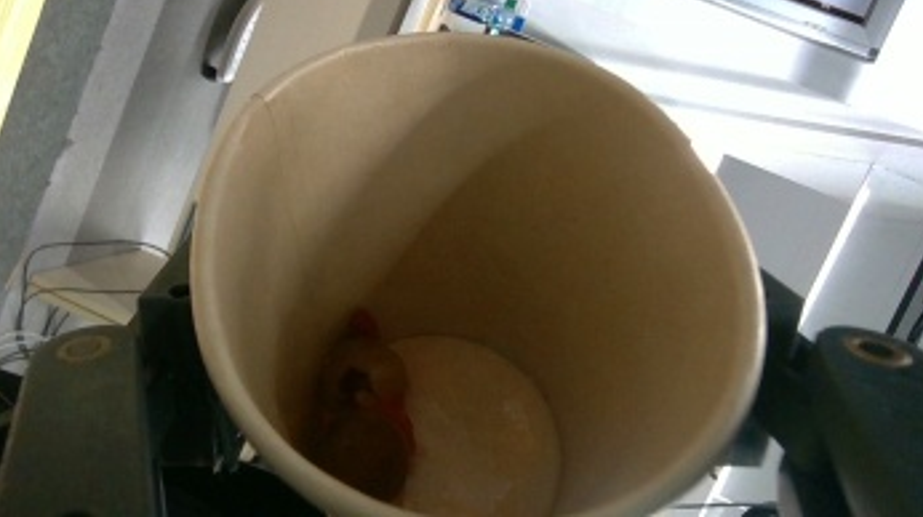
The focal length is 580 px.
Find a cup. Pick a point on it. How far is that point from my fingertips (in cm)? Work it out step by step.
Where the fingertips would meet: pixel (436, 231), depth ~ 11.2 cm
Cup: pixel (521, 225), depth ~ 12.3 cm
Ahead = object depth - fingertip depth = 12.3 - 11.2 = 1.1 cm
Right of the fingertips ~ 1.9 cm
Down from the fingertips ~ -0.1 cm
Straight-line distance = sqrt(ahead**2 + right**2 + down**2) = sqrt(1.1**2 + 1.9**2 + (-0.1)**2) = 2.2 cm
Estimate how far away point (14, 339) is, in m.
1.559
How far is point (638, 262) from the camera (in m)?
0.092
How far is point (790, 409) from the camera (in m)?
0.068
